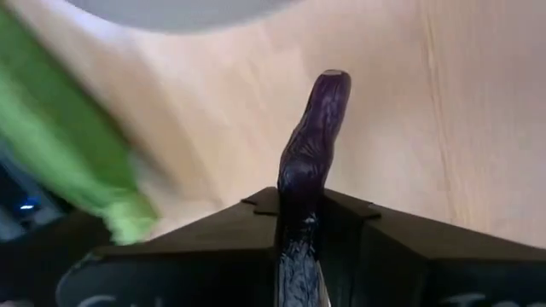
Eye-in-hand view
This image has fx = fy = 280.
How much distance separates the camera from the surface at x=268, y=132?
Roughly 0.149 m.
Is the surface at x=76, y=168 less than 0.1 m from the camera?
No.
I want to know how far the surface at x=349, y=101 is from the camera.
Roughly 0.120 m.
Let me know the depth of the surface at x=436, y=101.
Roughly 0.103 m.
